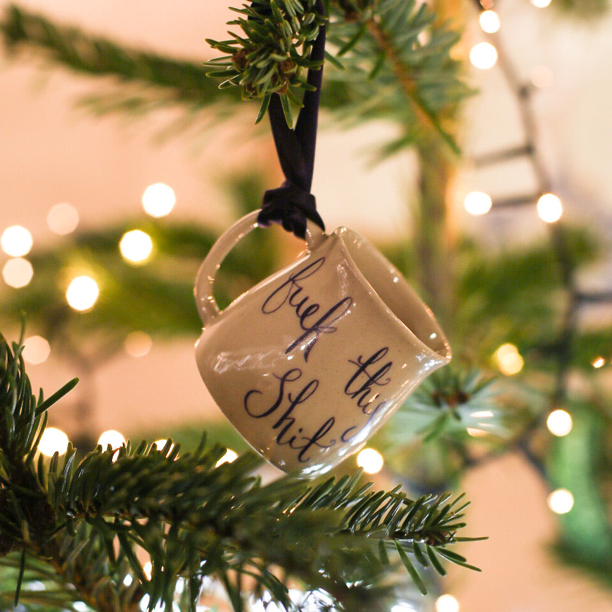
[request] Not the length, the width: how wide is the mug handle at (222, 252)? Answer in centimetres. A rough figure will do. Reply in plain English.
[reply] Width-wise, the mug handle at (222, 252) comes in at 2 centimetres.
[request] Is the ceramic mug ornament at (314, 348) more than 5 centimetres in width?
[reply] yes
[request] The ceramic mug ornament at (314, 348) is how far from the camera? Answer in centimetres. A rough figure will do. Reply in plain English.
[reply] From the viewpoint of this photo, the ceramic mug ornament at (314, 348) is 20 centimetres away.
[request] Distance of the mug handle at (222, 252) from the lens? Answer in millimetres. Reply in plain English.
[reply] Looking through the camera, the mug handle at (222, 252) is about 223 millimetres away.
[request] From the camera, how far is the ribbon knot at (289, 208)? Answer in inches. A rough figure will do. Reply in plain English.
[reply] Looking through the camera, the ribbon knot at (289, 208) is about 8 inches away.
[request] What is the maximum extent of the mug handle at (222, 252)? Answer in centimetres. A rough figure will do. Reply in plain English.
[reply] Based on the photo, the length of the mug handle at (222, 252) is estimated at 4 centimetres.
